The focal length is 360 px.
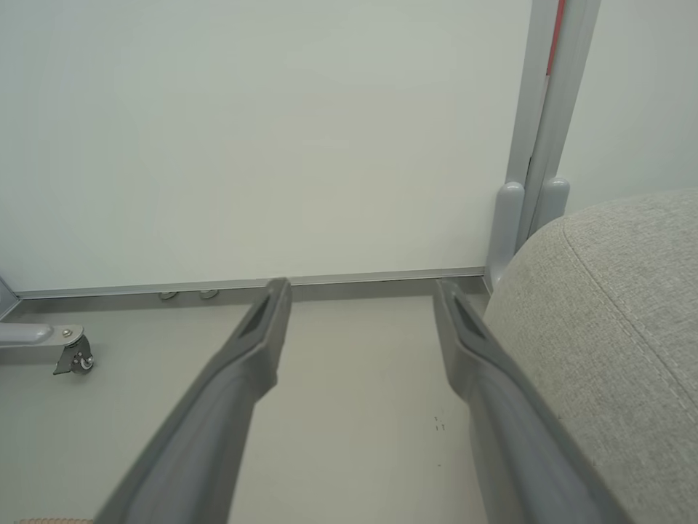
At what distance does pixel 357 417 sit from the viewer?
19.99 inches

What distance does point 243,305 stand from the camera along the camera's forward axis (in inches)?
28.53

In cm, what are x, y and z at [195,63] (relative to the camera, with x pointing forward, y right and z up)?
(44.9, -19.6, 25.3)

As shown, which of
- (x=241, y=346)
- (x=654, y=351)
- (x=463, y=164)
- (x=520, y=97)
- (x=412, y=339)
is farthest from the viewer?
(x=412, y=339)

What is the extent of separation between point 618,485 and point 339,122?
1.510 ft

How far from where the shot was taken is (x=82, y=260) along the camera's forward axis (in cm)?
64.4

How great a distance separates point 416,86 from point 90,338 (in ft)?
2.425

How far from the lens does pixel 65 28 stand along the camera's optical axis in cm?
42.4

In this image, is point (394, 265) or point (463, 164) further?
point (394, 265)

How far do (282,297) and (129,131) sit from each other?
0.534 metres

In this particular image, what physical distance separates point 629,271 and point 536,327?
6.8 centimetres

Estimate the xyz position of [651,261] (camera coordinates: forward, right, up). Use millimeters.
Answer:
(214, 185, 0)

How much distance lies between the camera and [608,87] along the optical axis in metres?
0.450

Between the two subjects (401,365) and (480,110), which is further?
(401,365)

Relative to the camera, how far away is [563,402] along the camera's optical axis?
0.697ft

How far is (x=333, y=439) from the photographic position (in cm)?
48.7

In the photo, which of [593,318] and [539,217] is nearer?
[593,318]

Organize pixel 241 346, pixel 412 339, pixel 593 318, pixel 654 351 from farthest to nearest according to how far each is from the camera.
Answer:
pixel 412 339 → pixel 593 318 → pixel 654 351 → pixel 241 346

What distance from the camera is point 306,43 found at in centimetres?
43.3

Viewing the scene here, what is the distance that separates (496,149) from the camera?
503 mm

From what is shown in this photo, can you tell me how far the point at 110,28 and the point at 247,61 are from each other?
171 mm

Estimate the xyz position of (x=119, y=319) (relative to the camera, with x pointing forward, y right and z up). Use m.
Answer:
(0.723, -0.468, -0.118)

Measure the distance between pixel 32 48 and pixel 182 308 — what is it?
47.7 cm
